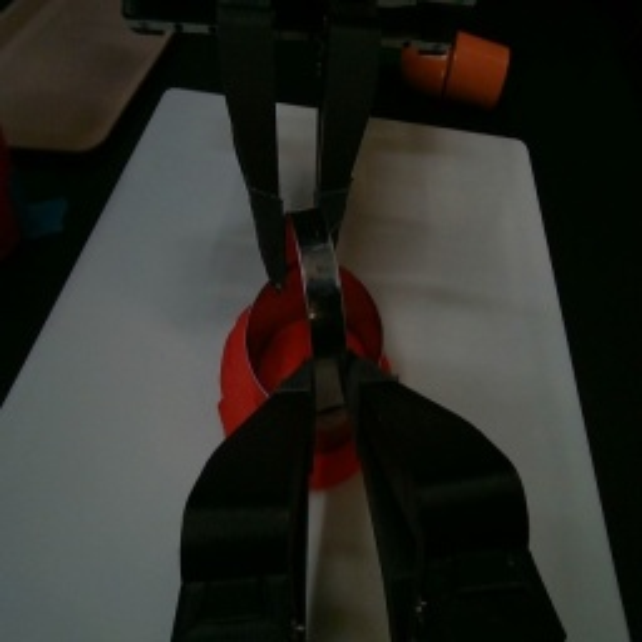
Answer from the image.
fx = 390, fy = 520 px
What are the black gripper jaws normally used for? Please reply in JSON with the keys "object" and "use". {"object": "gripper jaws", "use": "grasping and holding objects"}
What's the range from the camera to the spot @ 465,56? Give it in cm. 27.9 centimeters
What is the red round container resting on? the white board
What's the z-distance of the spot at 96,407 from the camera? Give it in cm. 17.9 centimeters
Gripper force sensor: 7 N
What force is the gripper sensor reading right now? 7 N
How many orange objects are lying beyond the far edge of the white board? There is one orange object there.
